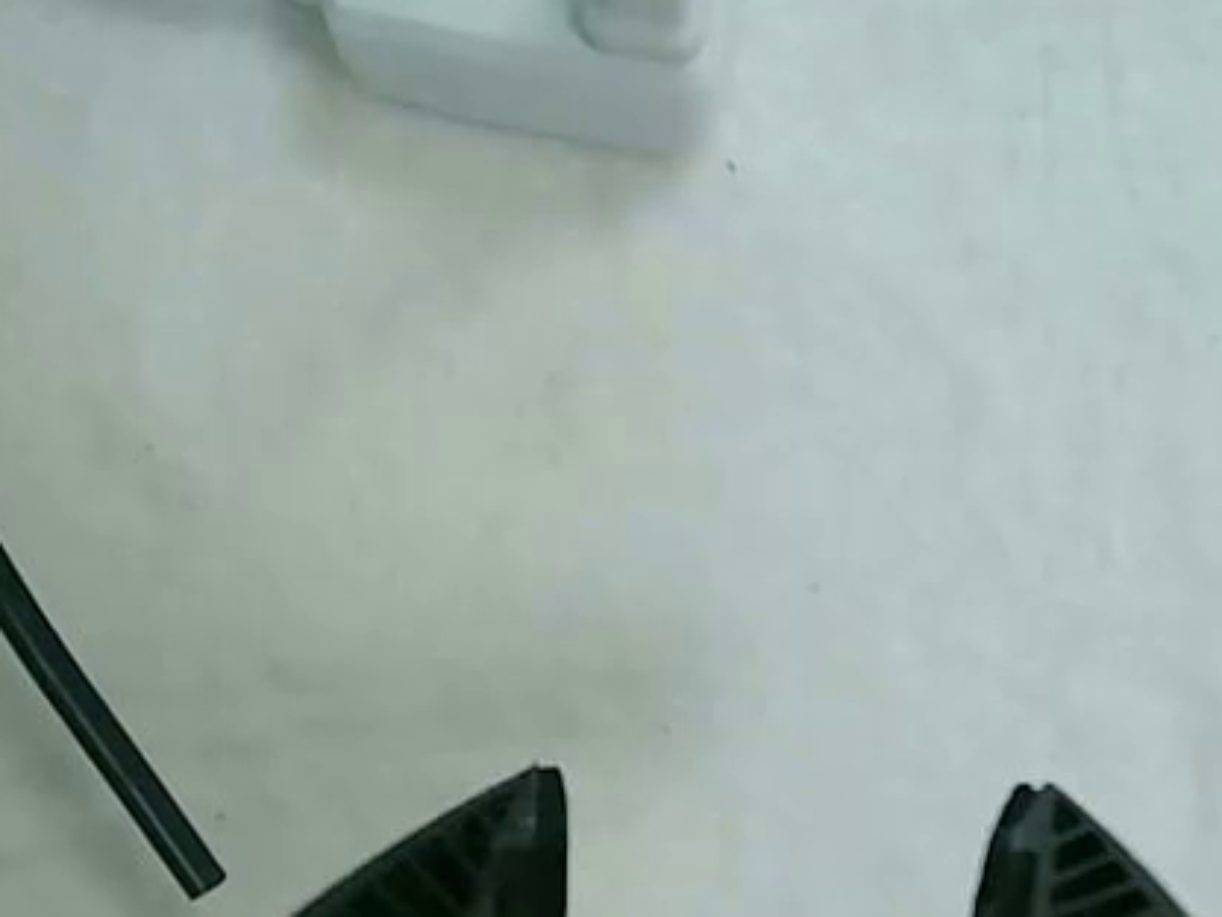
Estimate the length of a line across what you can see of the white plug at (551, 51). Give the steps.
Physical span ≈ 4.9 cm
Edges: (339, 51), (703, 51)
Span in pixels = 703 - 339 = 364 px
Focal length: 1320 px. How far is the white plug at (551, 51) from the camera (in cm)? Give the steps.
Distance from the camera = focal length * physical span / span in pixels = 1320 * 4.9 / 364 = 17.8 cm
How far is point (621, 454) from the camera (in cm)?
17.6
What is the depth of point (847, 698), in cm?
17.4
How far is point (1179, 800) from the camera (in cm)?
17.3
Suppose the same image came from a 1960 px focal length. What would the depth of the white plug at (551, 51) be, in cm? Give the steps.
Distance from the camera = focal length * physical span / span in pixels = 1960 * 4.9 / 364 = 26.4 cm
